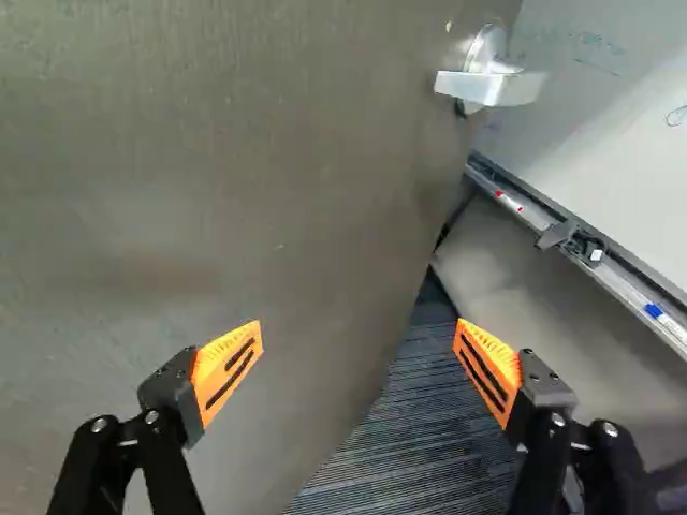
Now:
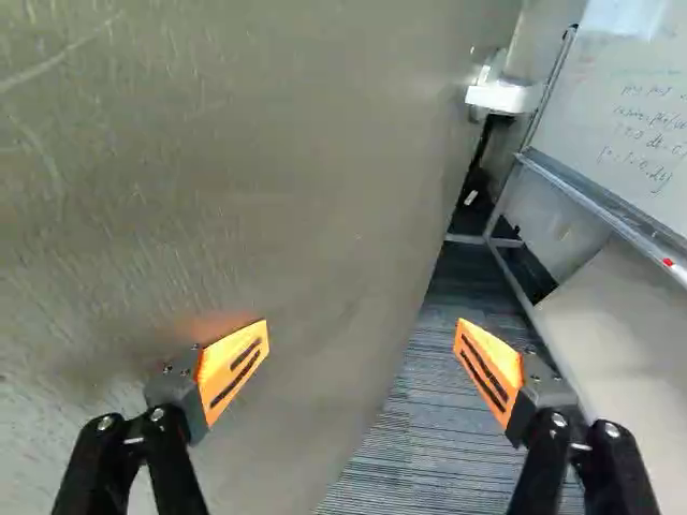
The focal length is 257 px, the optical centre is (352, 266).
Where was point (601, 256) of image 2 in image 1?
[472, 202]
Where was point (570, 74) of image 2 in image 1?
hidden
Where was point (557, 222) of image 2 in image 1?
hidden
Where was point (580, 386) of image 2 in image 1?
[467, 309]
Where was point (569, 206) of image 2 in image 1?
hidden
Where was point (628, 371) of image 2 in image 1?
[495, 288]
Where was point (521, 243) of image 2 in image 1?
hidden
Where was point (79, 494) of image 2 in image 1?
on the gripper
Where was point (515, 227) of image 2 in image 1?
hidden
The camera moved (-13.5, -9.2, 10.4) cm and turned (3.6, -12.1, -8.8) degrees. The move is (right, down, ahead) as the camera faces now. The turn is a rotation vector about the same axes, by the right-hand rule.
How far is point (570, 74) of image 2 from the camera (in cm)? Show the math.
Same point in image 1: hidden, so can't triangulate
Depth by eye: about 110.8 cm
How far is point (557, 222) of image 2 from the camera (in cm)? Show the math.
Same point in image 1: hidden, so can't triangulate
Depth by eye: about 149.0 cm
